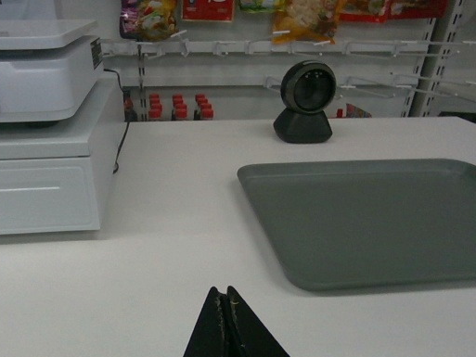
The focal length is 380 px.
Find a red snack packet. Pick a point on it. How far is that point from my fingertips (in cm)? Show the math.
Where the fingertips would meet: at (217, 299), depth ~ 10.0 cm
Red snack packet: at (206, 1), depth ~ 107.0 cm
Ahead = object depth - fingertip depth = 107.0 - 10.0 = 97.0 cm
Right of the fingertips ~ 5.3 cm
Down from the fingertips ~ -63.8 cm
Straight-line distance = sqrt(ahead**2 + right**2 + down**2) = sqrt(97.0**2 + 5.3**2 + (-63.8)**2) = 116.2 cm
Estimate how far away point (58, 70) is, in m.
0.332
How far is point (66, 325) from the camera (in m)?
0.298
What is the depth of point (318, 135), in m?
0.670
